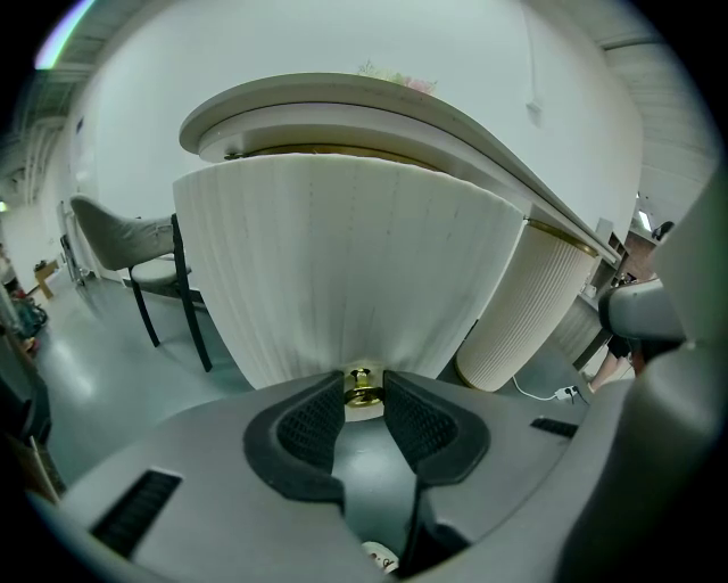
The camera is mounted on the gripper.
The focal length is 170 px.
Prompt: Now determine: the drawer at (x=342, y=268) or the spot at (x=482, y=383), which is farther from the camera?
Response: the spot at (x=482, y=383)

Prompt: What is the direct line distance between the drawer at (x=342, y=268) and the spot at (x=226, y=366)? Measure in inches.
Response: approx. 36.9 in

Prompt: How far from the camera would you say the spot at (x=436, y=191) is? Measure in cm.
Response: approx. 6.2 cm

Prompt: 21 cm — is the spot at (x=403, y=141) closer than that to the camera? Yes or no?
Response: yes

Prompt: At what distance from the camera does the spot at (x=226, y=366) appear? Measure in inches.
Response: approx. 25.7 in

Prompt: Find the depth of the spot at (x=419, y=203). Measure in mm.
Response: approx. 64 mm

